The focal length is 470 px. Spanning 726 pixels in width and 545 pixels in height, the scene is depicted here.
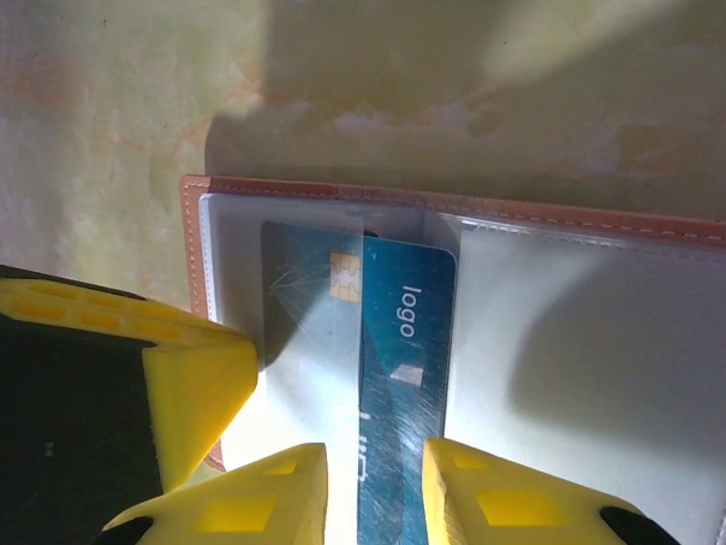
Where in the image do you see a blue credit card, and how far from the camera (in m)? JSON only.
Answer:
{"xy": [399, 387], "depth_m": 0.109}

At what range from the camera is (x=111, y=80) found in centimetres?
16.4

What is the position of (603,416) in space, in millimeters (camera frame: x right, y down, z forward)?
(47, 28, 89)

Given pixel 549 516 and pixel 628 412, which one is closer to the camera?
pixel 549 516

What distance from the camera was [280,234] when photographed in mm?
121

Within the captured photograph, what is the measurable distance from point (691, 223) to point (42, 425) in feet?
0.403

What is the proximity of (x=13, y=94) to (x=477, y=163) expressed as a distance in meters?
0.215

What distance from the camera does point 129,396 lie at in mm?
94

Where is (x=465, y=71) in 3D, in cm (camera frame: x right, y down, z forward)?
(2.1, -4.1, 9.6)

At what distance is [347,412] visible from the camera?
0.118 metres

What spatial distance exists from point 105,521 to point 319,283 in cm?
6.8

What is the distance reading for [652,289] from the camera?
81 mm

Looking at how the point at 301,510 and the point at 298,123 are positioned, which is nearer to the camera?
the point at 301,510

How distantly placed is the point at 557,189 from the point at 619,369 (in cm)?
3.6

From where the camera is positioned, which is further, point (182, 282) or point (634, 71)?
point (182, 282)

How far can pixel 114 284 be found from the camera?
0.634 ft

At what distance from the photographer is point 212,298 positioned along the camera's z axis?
0.144m

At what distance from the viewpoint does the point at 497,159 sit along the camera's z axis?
0.096 meters
